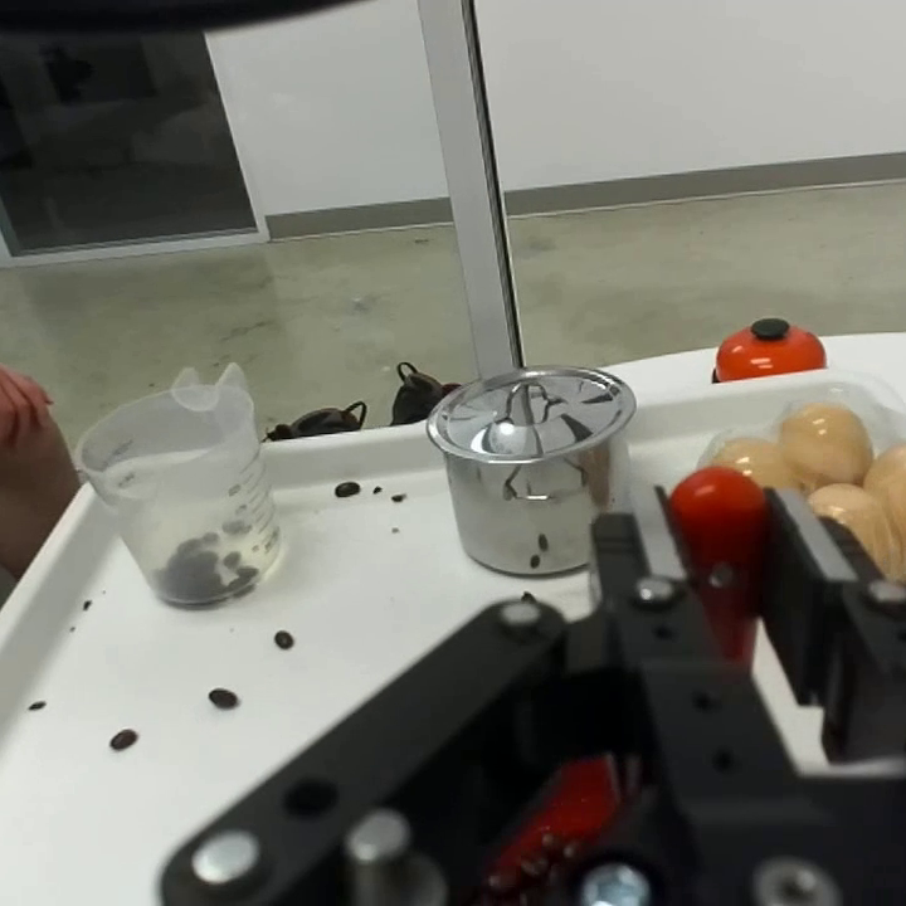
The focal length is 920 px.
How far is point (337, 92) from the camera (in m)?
3.020
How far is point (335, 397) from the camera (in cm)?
223.5
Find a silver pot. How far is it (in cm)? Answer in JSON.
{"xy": [526, 429], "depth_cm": 41.5}
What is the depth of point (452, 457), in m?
0.410
